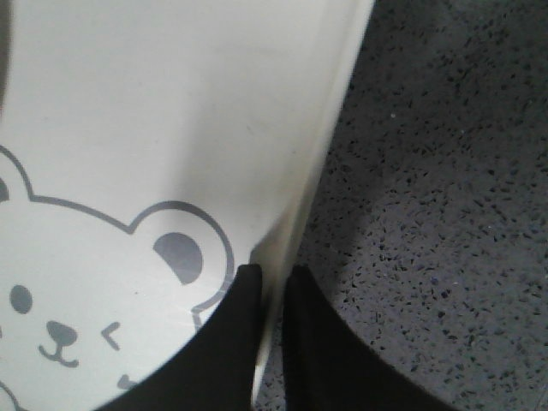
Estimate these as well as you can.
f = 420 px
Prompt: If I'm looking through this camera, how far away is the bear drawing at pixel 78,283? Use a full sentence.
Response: The depth of the bear drawing at pixel 78,283 is 16.6 centimeters.

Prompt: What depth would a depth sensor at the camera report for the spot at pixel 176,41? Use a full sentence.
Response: The spot at pixel 176,41 appears at a camera distance of 16.0 centimeters.

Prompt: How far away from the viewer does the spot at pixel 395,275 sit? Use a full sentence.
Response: From the viewpoint of this photo, the spot at pixel 395,275 is 16.7 centimeters away.

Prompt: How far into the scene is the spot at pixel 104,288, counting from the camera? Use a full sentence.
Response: The distance from the camera to the spot at pixel 104,288 comes out to 16.6 centimeters.

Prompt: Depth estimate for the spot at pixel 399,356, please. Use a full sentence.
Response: The spot at pixel 399,356 is at a depth of 17.0 centimeters.

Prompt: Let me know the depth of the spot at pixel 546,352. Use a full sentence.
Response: Measured from the camera, the spot at pixel 546,352 is 15.8 centimeters away.

